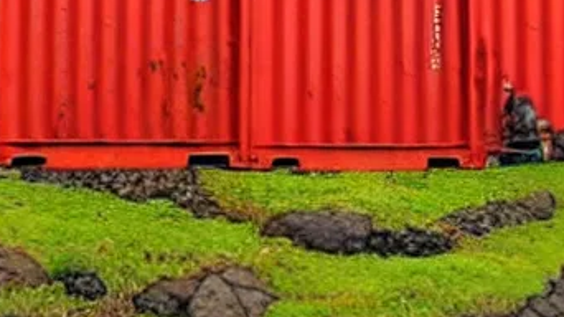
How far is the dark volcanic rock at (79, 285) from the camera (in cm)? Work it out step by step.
Endpoints: (61, 284), (106, 284)
Actual size: about 29.9 cm
Size in pixels = 106 - 61 = 45 px
Focal length: about 1100 px
Distance from the camera = focal length * actual size / size in pixels = 1100 * 29.9 / 45 = 730.9 cm
